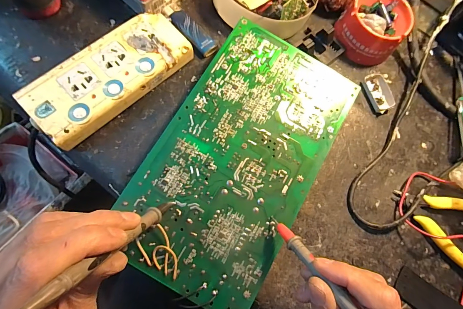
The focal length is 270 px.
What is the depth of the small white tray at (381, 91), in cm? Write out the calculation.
Opposite edges: (370, 74), (387, 111)
True span ≈ 5.3 cm
Span in the image = √((387 − 370)² + (111 − 74)²) = 41 px
Distance = focal length × true span ÷ span in the image = 270 × 5.3 ÷ 41 = 34.9 cm
